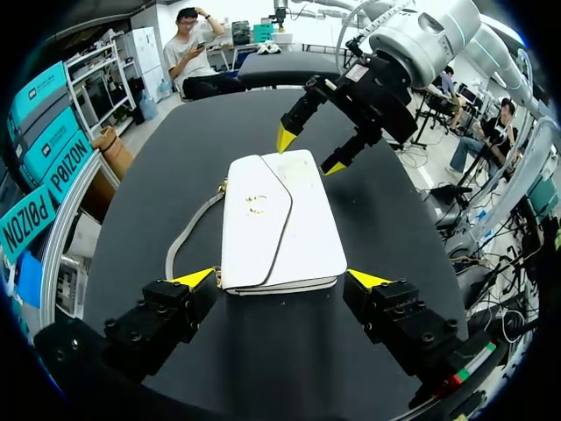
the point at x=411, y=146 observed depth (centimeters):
169.3
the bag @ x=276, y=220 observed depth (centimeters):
21.6
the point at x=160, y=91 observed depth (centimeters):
306.3
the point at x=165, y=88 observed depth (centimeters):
308.4
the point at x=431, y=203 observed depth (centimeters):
82.3
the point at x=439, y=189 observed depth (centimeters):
78.5
